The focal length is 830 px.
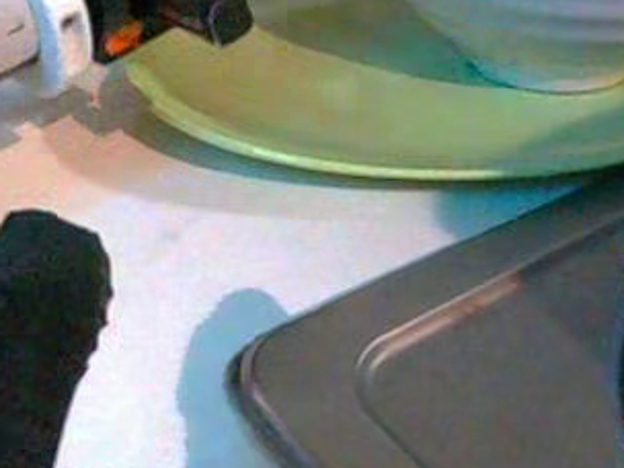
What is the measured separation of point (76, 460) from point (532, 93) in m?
0.201

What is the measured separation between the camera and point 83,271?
0.095 m

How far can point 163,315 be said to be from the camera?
210 mm

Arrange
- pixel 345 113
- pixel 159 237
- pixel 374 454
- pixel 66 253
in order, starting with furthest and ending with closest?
pixel 345 113 → pixel 159 237 → pixel 374 454 → pixel 66 253

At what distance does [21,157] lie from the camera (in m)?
0.276

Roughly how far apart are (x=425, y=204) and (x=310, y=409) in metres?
0.089

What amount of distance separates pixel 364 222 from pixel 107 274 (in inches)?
5.47

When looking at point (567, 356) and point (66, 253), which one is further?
point (567, 356)

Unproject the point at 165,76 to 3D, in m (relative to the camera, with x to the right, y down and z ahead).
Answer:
(-0.053, -0.056, 0.292)

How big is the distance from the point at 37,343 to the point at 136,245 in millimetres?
152

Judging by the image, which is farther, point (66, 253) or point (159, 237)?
point (159, 237)

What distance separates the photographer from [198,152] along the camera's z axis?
273mm

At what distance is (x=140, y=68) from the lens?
0.290m

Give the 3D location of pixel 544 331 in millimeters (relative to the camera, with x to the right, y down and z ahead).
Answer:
(56, 23, 201)

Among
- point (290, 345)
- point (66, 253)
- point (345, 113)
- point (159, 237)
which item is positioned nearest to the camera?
point (66, 253)

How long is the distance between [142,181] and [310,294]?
0.078m

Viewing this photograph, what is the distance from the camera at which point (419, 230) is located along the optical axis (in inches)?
9.34

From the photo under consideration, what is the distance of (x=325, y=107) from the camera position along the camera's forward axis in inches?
11.48

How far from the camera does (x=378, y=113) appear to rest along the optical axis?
0.946 feet

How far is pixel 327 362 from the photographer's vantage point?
0.191m

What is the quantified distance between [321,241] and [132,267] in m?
0.052

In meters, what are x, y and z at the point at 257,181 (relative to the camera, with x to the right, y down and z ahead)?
(-0.017, -0.017, 0.259)
